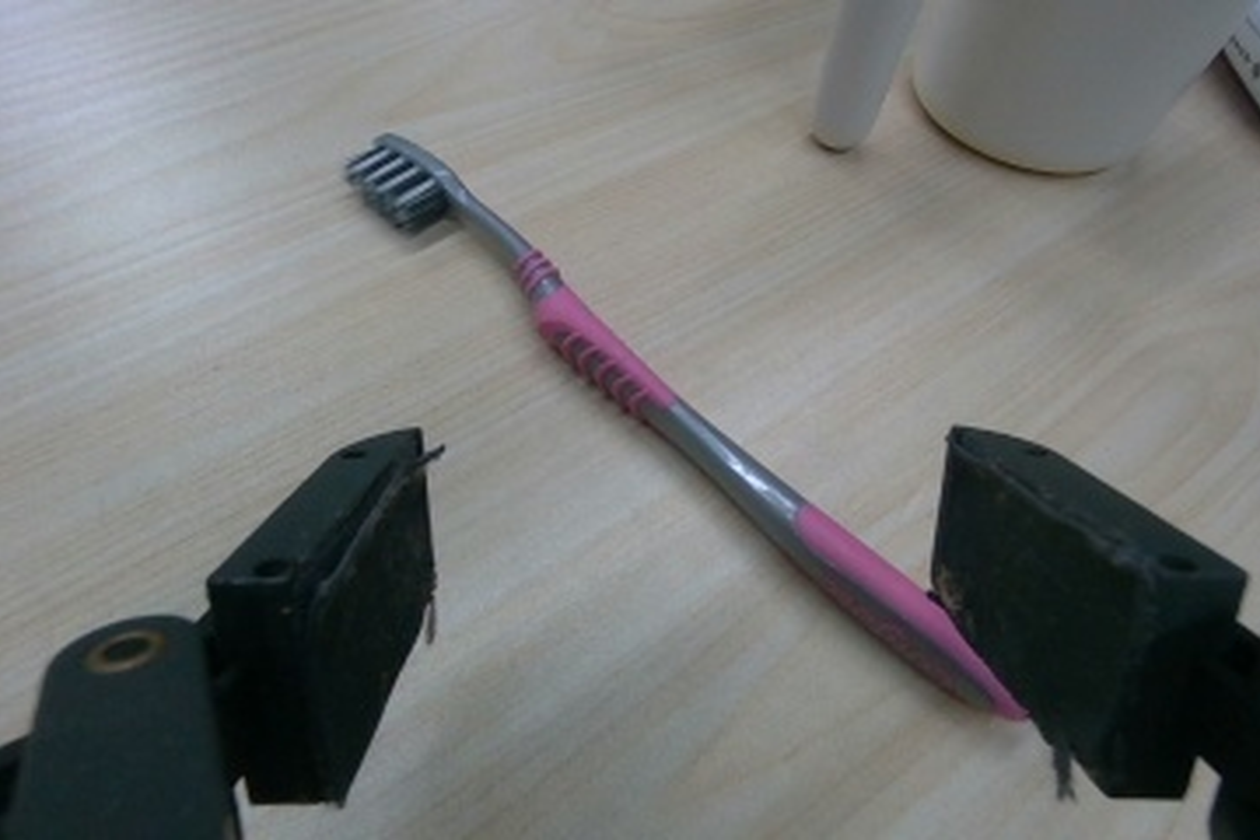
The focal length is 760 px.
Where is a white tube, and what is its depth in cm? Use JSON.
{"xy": [859, 99], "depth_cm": 19.8}
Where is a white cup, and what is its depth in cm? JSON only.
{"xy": [1051, 78], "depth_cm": 19.2}
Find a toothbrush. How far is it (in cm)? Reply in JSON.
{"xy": [400, 180], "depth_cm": 17.8}
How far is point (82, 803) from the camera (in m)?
0.048
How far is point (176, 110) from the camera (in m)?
0.198
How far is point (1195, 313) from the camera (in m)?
0.186
